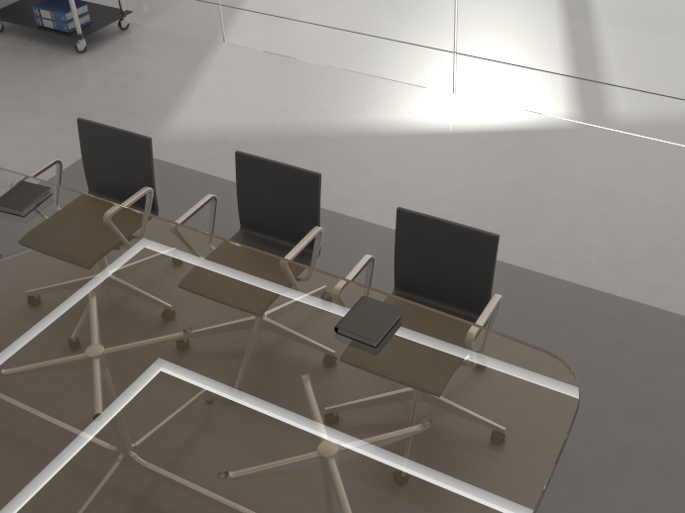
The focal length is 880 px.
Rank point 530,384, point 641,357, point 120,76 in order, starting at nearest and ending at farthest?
point 530,384 → point 641,357 → point 120,76

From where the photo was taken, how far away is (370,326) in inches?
115

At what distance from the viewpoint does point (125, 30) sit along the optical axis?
6843 mm

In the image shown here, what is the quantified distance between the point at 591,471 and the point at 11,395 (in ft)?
6.80

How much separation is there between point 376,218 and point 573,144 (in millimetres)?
1385

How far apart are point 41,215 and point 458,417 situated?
195cm

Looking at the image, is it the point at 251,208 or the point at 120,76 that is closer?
the point at 251,208

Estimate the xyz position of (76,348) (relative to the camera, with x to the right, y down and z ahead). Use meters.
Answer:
(-0.88, 0.30, 2.98)

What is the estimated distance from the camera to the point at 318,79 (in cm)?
603

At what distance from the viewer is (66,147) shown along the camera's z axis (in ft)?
18.0

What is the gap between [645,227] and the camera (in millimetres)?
4507

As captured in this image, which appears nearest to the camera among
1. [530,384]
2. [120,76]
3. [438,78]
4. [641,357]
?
[530,384]

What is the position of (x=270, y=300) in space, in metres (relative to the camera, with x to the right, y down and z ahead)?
(-0.25, 0.15, 3.11)

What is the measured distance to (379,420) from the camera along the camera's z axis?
2645 mm

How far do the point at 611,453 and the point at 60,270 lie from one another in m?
2.20

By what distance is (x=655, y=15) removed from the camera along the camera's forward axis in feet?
15.6

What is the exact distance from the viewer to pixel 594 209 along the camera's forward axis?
15.3 ft

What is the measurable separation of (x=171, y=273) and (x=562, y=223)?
7.32 feet

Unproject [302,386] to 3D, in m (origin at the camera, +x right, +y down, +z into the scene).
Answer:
(-0.12, 0.41, 2.78)

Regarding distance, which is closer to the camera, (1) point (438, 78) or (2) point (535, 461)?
(2) point (535, 461)

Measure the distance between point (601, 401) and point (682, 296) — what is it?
831 mm

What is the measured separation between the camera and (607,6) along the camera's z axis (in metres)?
4.88

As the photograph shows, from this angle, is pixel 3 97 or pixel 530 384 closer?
pixel 530 384
